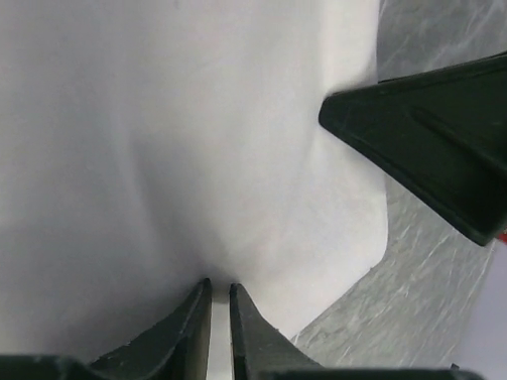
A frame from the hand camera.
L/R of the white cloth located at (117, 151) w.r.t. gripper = left
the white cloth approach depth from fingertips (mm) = 12
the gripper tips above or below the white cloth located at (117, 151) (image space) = below
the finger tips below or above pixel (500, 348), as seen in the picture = above
